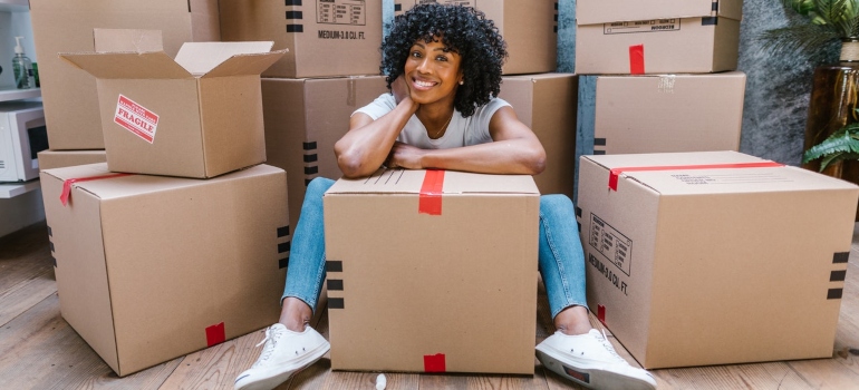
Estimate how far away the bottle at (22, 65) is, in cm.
228.1
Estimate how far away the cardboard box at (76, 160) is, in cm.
179.3
